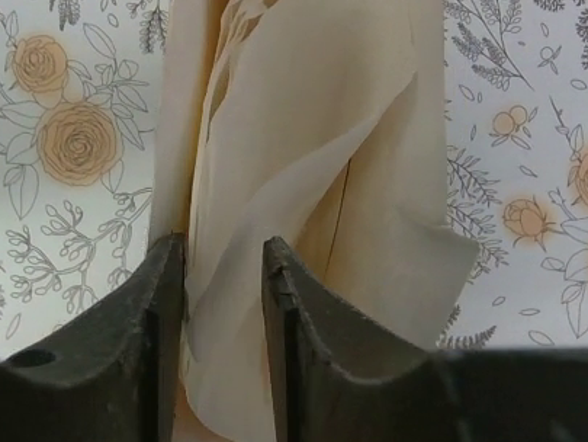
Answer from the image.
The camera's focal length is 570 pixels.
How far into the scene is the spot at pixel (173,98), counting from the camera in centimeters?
14.2 centimeters.
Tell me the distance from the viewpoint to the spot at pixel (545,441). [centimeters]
3.3 centimeters.
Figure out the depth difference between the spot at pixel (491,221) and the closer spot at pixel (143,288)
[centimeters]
16.8 centimeters.
